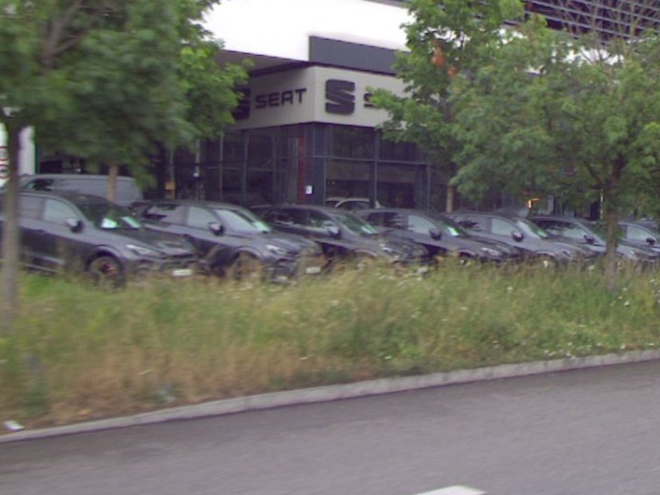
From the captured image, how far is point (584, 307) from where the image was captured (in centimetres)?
1345

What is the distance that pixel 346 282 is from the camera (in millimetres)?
10713

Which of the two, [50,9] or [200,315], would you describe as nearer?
[50,9]

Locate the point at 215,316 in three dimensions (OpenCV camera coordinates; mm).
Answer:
(-1145, 684, 9649)

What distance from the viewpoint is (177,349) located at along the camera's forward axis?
9.06 meters

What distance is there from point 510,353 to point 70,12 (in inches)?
236

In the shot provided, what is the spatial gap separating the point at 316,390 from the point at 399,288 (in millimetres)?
2005

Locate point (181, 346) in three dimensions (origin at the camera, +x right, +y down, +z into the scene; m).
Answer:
(-1.41, 0.91, 9.15)

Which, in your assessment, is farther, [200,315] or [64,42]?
[64,42]

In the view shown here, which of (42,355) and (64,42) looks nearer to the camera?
(42,355)

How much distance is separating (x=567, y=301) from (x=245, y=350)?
606cm

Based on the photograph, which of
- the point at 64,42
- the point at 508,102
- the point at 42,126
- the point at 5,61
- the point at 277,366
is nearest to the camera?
the point at 5,61

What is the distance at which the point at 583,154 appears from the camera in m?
14.2

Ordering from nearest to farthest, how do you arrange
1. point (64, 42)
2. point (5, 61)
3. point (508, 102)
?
point (5, 61) < point (64, 42) < point (508, 102)

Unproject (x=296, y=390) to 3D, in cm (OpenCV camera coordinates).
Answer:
(-30, 131, 898)

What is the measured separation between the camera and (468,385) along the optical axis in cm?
995

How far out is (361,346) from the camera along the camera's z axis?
10.1 meters

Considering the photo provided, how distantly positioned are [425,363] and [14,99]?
484 centimetres

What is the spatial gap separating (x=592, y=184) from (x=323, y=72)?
61.3 ft

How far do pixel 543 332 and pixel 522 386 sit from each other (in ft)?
6.96

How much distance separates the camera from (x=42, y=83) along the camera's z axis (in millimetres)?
8265

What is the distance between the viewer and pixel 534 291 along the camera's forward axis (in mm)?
12382

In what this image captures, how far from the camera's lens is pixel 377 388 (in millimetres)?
9525
